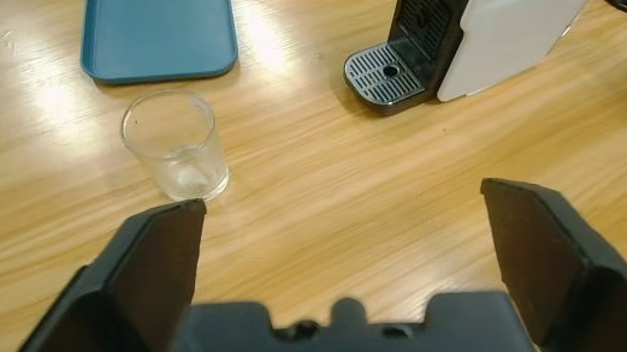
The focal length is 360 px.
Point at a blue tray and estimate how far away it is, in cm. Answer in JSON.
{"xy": [159, 17], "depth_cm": 44.4}
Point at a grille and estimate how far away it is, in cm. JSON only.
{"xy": [379, 73], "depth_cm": 41.5}
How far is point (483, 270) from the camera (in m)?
0.36
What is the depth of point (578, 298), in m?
0.07
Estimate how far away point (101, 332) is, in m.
0.07
